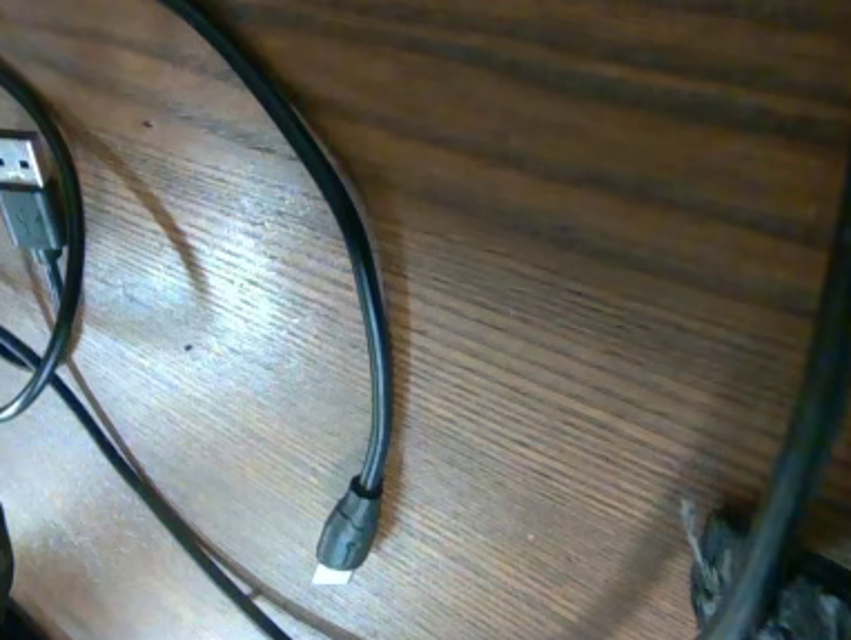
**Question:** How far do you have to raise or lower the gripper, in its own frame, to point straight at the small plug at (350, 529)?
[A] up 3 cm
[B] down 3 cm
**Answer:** [B]

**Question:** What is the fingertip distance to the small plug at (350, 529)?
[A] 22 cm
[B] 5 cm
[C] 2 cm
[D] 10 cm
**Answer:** [B]

